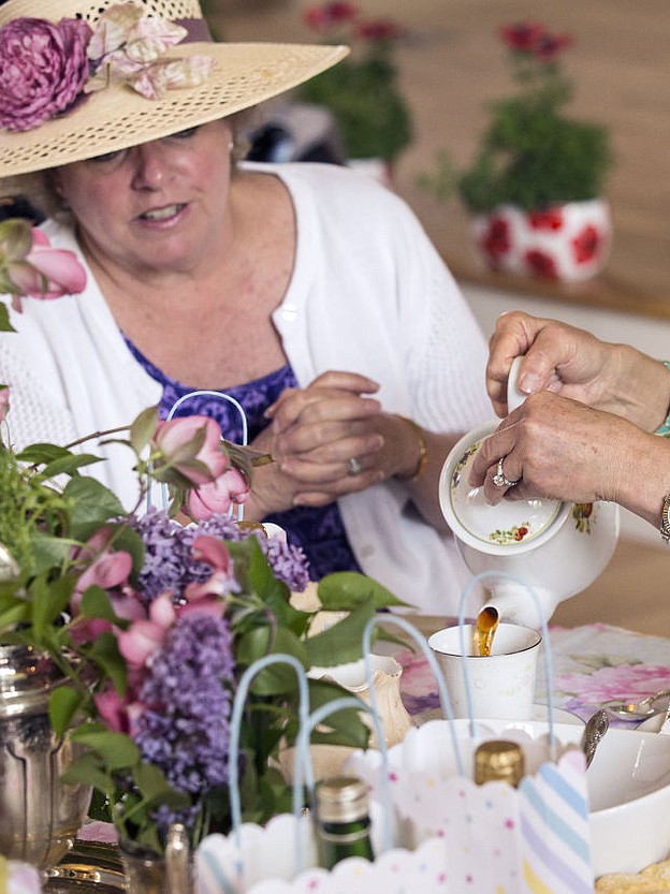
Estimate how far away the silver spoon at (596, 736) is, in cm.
173.1
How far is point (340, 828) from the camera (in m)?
1.520
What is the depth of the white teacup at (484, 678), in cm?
181.3
